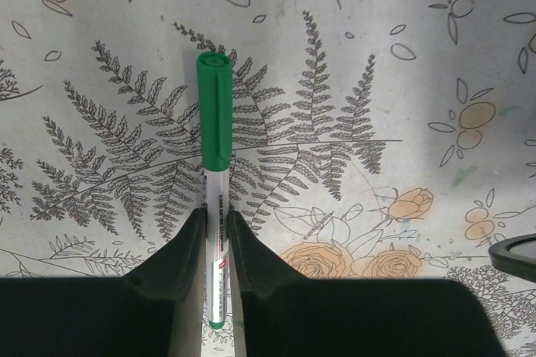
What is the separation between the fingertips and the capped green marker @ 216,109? 2.0 inches
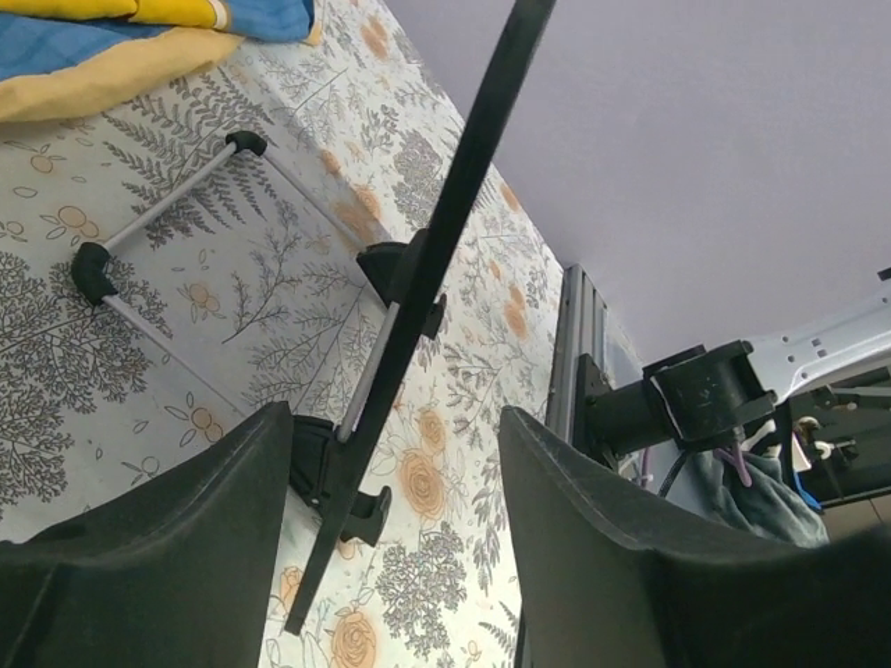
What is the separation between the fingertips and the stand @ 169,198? 7.4 inches
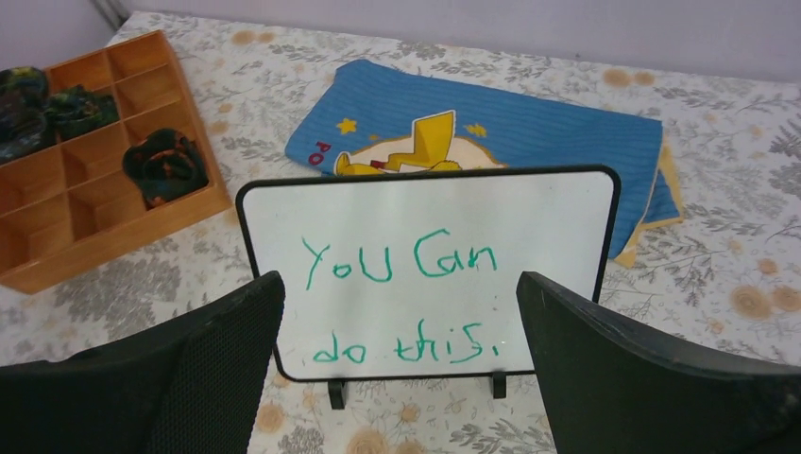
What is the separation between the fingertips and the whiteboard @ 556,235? 8.6 inches
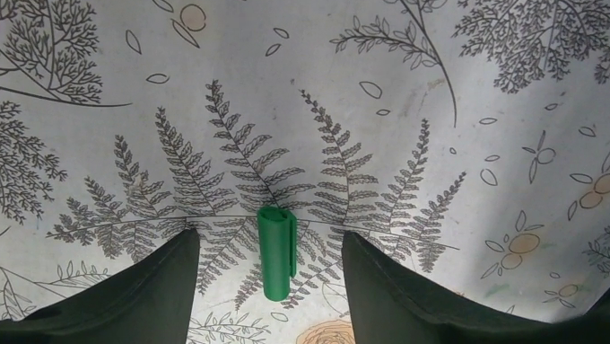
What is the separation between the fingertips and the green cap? 0.4 inches
